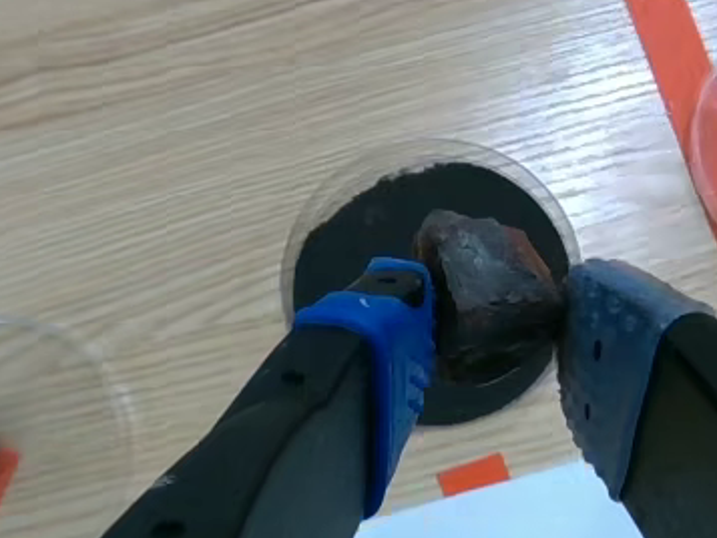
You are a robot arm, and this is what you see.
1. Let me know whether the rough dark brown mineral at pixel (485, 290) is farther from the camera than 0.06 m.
yep
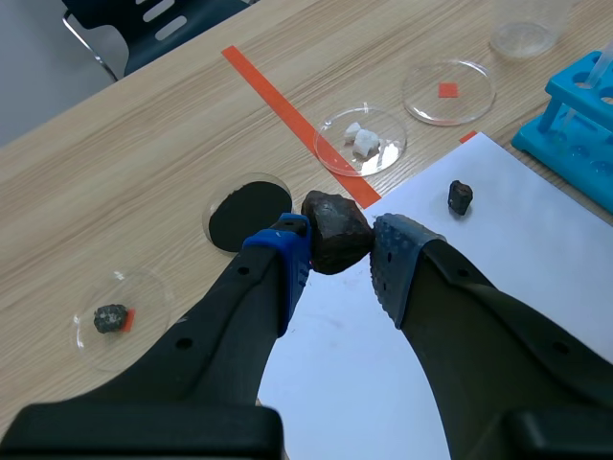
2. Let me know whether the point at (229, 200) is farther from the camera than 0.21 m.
yep
